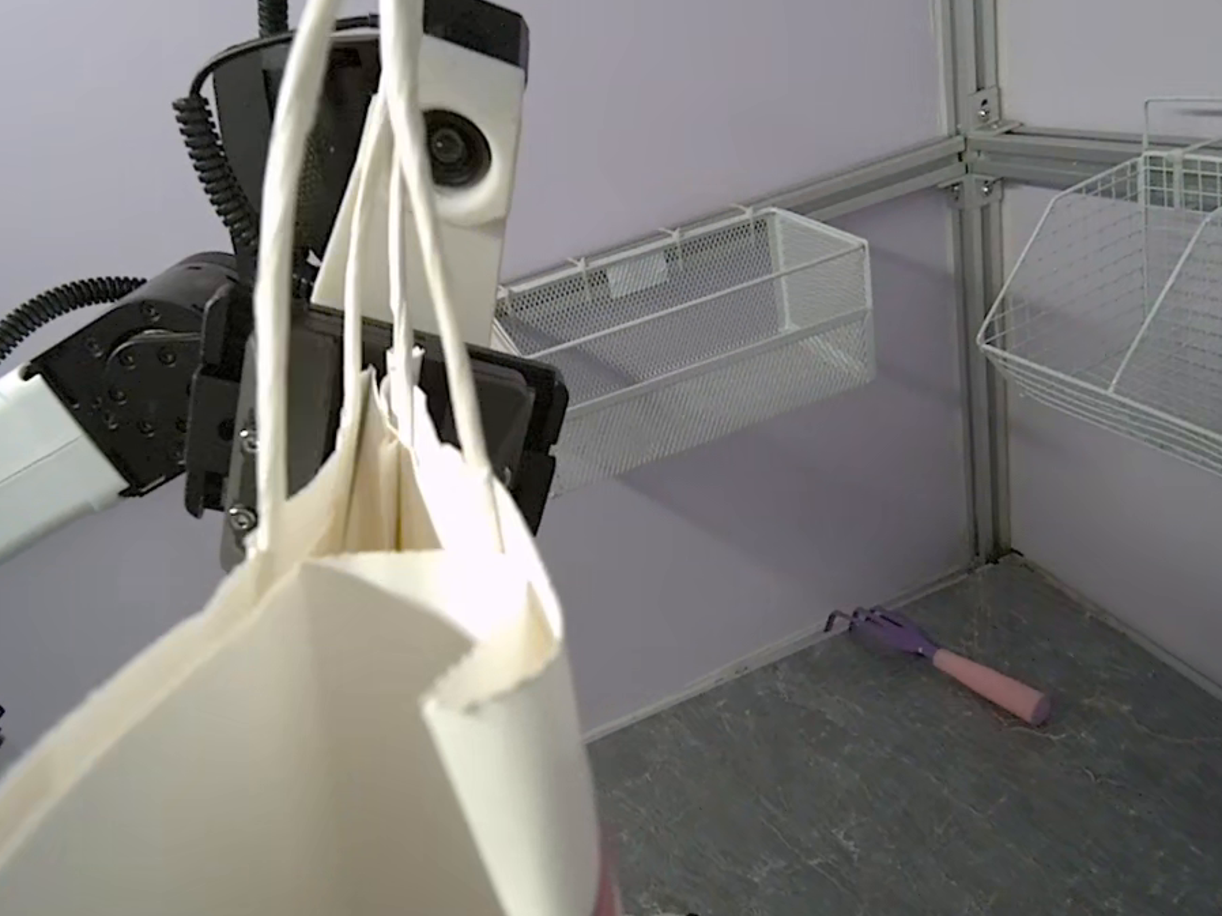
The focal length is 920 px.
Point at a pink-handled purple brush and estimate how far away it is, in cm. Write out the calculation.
Position in the image: (874, 625)
Edges: (840, 611), (1049, 707)
Size in pixels = √((1049 - 840)² + (707 - 611)²) = 230 px
True size ≈ 20.6 cm
Depth = focal length × true size / size in pixels = 920 × 20.6 / 230 = 82.4 cm
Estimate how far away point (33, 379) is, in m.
0.281
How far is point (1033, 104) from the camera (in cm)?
74.5
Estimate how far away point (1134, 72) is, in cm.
64.6
